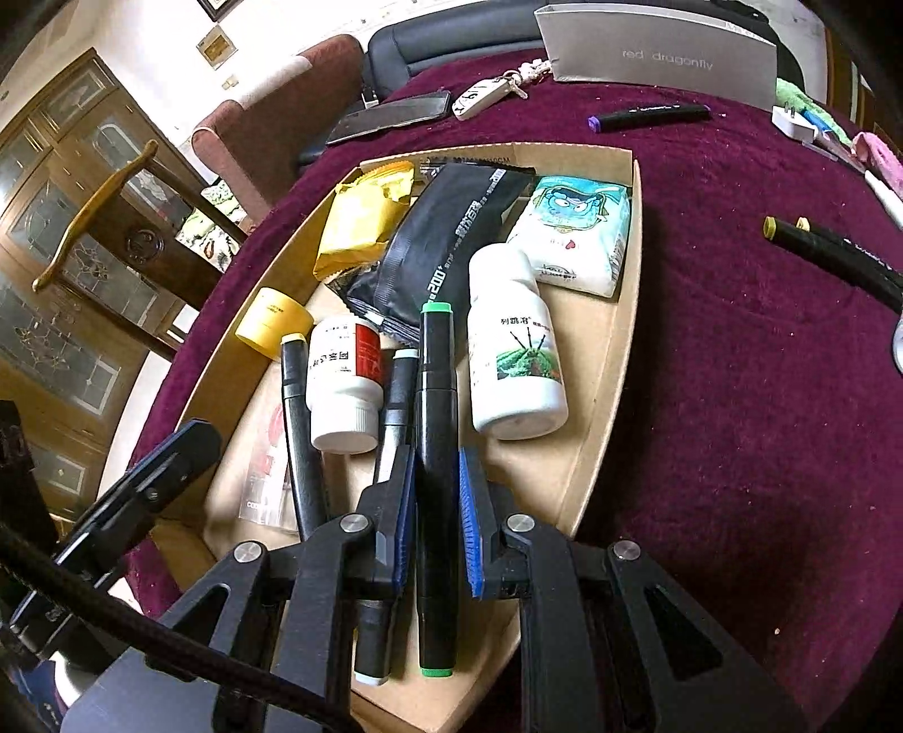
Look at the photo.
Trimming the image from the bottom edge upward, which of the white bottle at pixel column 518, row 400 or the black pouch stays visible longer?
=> the black pouch
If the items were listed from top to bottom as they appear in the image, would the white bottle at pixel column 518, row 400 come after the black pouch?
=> yes
